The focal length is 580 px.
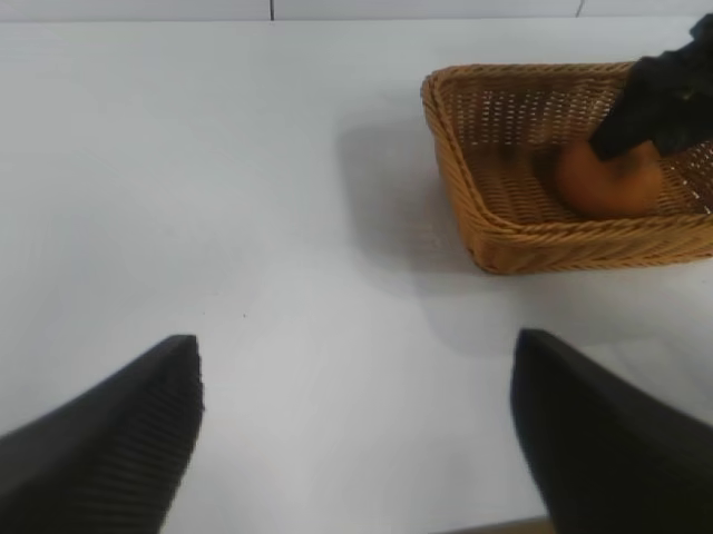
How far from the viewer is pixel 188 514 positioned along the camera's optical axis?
0.336 metres

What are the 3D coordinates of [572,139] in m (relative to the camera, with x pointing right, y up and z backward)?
(0.201, 0.109, -0.558)

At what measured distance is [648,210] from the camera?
50.0cm

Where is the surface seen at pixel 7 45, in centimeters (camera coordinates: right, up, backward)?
(-36.7, 21.4, -59.9)

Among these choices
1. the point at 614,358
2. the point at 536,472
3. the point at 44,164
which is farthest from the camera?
the point at 44,164

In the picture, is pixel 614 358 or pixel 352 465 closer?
pixel 352 465

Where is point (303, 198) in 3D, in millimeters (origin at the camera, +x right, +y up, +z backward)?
(-52, 47, -500)

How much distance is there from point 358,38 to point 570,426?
2.081ft

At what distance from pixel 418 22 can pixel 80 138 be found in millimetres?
405

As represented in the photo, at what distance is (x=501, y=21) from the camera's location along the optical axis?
0.717 metres

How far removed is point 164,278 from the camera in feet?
1.428

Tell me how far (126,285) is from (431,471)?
255 millimetres

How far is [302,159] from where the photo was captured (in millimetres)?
532

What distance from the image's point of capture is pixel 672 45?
721 mm

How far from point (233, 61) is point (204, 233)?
0.788 feet

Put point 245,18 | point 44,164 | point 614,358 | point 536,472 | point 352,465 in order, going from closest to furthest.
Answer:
point 536,472 < point 352,465 < point 614,358 < point 44,164 < point 245,18

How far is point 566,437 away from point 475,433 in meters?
0.298

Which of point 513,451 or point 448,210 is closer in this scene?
point 513,451

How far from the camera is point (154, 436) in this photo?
99mm

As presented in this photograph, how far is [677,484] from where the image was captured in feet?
0.216

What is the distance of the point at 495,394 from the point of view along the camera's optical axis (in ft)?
1.309

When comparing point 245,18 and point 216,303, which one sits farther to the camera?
point 245,18
